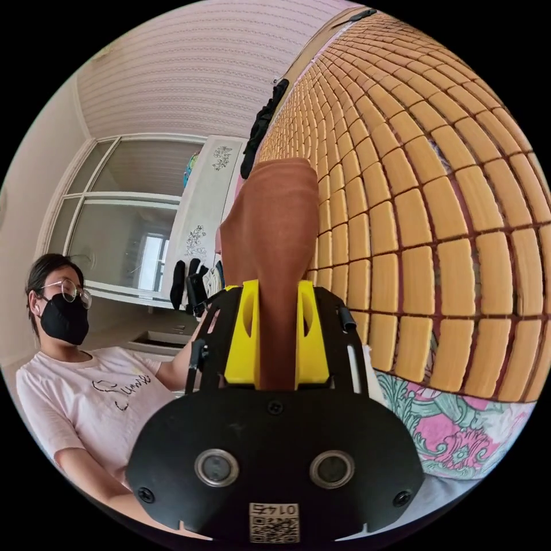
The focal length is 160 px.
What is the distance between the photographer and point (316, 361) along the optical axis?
2.50 inches

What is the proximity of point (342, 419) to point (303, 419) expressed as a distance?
13 mm

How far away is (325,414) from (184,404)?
48 millimetres

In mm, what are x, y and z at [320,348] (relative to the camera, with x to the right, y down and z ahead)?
(21, 31, 69)

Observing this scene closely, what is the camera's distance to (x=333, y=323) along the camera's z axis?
0.080 meters

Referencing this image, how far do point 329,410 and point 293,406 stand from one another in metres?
0.012

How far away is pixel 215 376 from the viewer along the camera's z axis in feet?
0.188

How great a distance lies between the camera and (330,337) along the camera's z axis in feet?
0.242

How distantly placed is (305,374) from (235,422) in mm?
33

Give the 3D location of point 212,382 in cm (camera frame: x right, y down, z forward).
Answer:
(-2.6, 4.1, 5.4)

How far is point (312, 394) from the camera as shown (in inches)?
1.85

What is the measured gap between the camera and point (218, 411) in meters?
0.041

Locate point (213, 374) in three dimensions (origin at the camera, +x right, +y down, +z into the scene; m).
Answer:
(-0.026, 0.039, 0.058)

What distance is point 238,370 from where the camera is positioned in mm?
60

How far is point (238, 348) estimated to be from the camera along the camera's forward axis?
0.070 meters

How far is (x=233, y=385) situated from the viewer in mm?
56
